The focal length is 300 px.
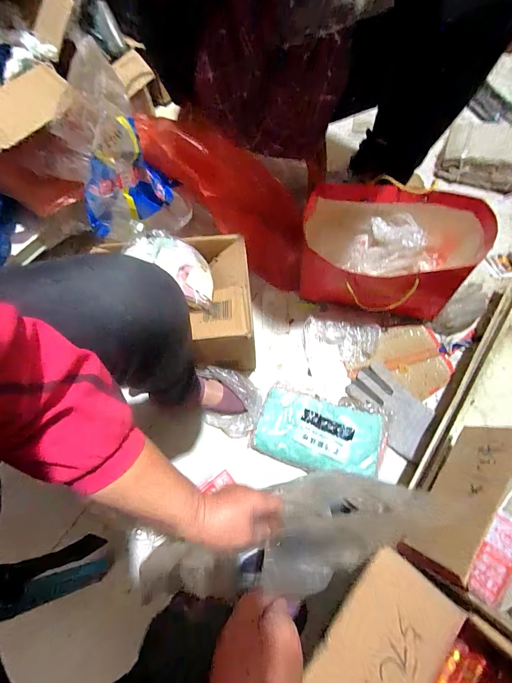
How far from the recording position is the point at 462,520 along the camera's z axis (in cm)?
33.4

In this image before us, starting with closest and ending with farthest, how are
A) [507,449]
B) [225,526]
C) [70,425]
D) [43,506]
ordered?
[70,425] < [225,526] < [507,449] < [43,506]

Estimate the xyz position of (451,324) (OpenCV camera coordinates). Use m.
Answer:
(0.425, -0.036, 0.660)

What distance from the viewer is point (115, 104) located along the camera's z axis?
1.661 ft

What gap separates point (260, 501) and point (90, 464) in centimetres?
18.9

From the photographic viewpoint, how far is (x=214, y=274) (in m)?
0.663

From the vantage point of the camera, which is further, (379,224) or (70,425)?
(379,224)

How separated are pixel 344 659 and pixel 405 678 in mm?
60

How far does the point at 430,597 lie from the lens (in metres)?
0.321

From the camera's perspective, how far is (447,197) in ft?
1.887

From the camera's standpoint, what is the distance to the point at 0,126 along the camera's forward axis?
1.637 feet

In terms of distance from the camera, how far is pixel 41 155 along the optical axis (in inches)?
22.48

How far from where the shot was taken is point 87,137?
540 mm

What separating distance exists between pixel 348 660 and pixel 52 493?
21.49 inches

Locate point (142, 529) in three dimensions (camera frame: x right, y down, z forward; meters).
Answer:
(-0.220, 0.365, 0.588)

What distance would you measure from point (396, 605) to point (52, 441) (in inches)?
14.61

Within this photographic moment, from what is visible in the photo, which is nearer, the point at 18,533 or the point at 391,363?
the point at 18,533

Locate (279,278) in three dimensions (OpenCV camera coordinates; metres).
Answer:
(0.063, -0.171, 0.820)

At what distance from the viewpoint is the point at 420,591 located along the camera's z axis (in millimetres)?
321

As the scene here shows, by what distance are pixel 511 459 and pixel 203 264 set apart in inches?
21.57

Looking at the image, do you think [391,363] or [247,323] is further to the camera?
[391,363]

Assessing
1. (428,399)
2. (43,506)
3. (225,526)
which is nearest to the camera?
(225,526)

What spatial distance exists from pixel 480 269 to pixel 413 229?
0.272 meters
